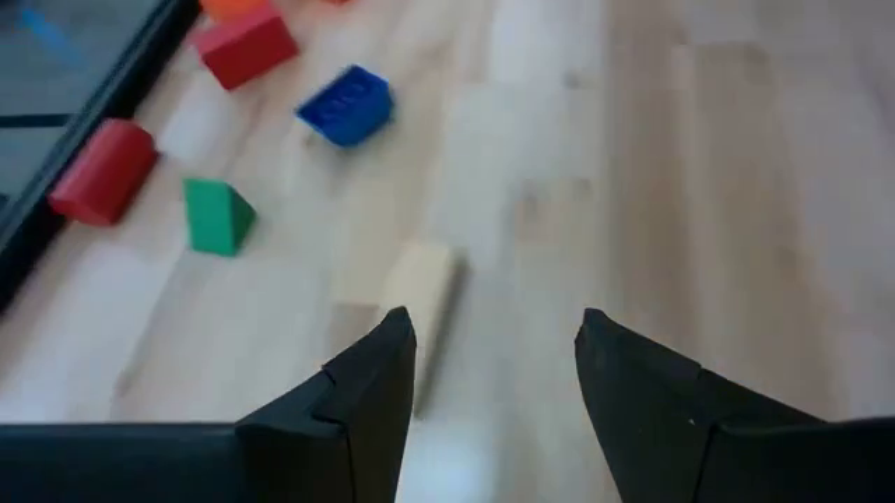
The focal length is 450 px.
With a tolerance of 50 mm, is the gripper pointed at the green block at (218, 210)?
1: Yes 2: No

2

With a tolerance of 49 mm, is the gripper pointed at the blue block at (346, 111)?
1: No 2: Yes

1

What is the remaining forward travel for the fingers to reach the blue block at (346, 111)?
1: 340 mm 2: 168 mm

2

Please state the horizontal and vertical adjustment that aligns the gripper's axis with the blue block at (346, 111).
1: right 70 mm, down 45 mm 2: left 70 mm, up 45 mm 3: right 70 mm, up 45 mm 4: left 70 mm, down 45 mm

2

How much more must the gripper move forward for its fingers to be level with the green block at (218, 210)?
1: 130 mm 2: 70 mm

1

